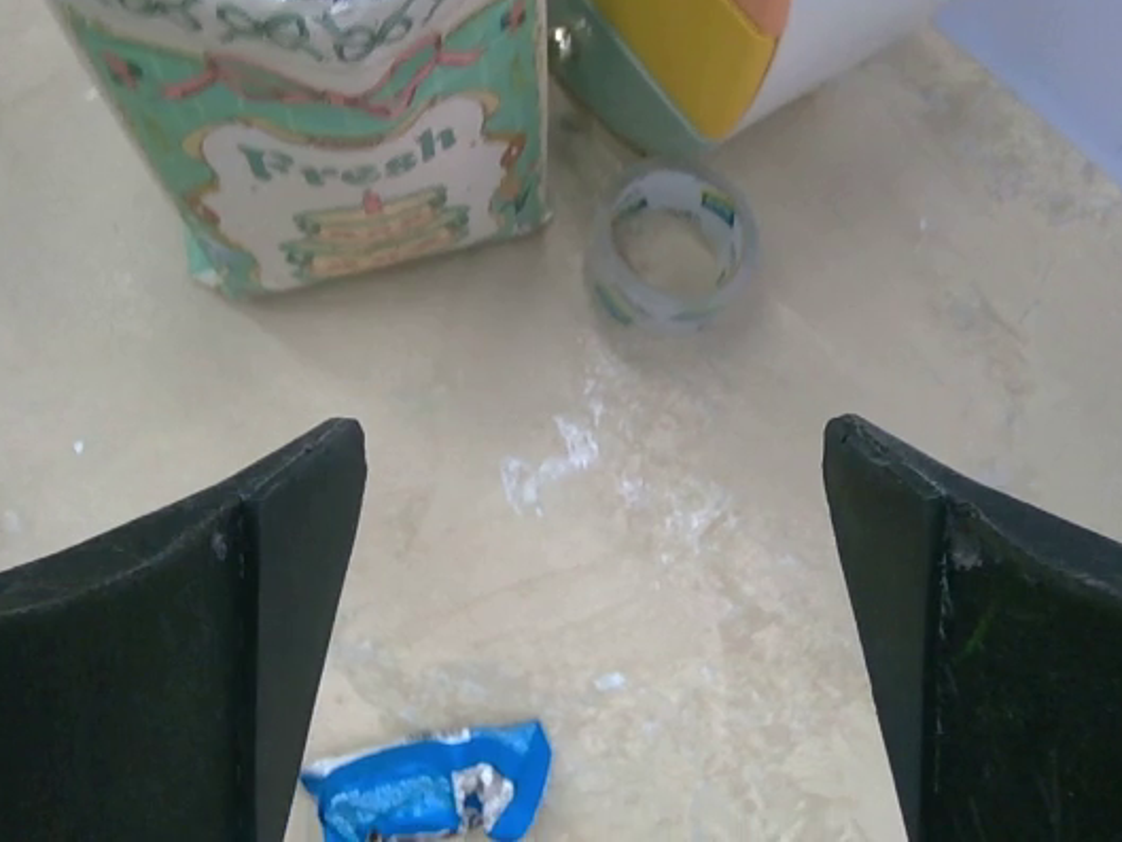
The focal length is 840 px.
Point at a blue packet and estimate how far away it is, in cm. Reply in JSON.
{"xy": [450, 783], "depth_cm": 37.4}
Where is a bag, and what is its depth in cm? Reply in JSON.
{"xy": [327, 141], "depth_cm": 31.2}
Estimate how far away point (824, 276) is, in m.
0.528
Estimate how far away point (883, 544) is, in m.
0.120
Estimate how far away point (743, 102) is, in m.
0.399
